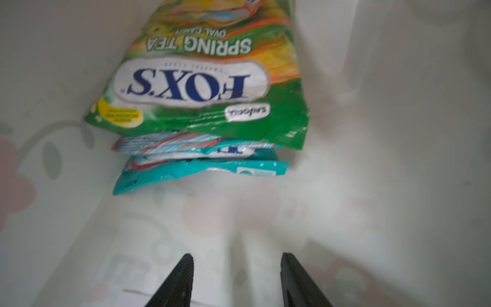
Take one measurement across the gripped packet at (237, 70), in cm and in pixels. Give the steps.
Real size ≈ 13.2 cm
Opposite edges: (121, 61), (300, 75)
Size in pixels = √((300 − 121)² + (75 − 61)²) = 180 px
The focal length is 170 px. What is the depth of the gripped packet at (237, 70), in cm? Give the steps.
Distance = focal length × real size ÷ size in pixels = 170 × 13.2 ÷ 180 = 12.5 cm
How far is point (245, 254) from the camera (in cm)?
13.2
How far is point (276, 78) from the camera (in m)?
0.12
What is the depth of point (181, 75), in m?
0.12
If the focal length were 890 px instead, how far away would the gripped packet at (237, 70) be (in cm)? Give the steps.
Distance = focal length × real size ÷ size in pixels = 890 × 13.2 ÷ 180 = 65.3 cm
